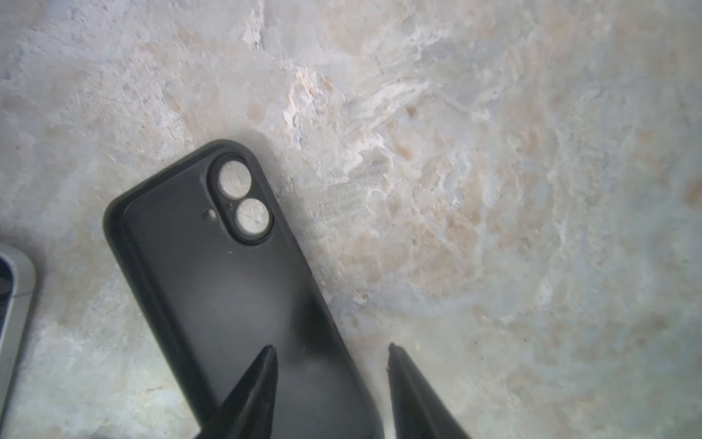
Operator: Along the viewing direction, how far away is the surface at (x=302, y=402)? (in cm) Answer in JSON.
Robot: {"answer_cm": 11.8}
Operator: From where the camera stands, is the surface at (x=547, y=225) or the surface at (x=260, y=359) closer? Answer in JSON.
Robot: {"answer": "surface at (x=260, y=359)"}
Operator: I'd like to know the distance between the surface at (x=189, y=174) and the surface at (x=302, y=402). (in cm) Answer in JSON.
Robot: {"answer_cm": 11.4}
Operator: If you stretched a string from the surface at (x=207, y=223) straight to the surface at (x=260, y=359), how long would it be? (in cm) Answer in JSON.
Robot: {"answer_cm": 6.2}
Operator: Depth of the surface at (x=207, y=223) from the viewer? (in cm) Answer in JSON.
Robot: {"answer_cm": 11.4}
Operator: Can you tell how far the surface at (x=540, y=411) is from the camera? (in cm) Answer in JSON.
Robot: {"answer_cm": 11.6}
